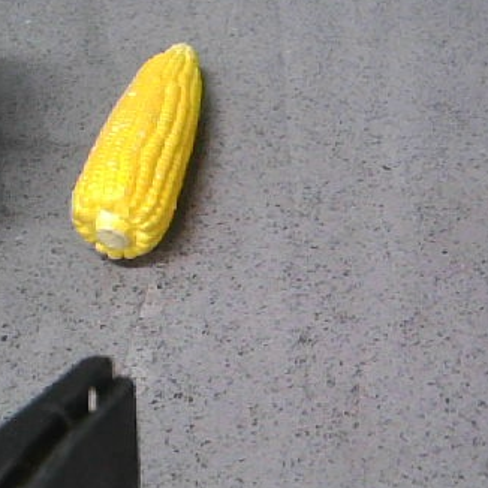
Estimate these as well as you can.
the corn measured width = 4.9 cm
depth reading for the corn = 37.1 cm
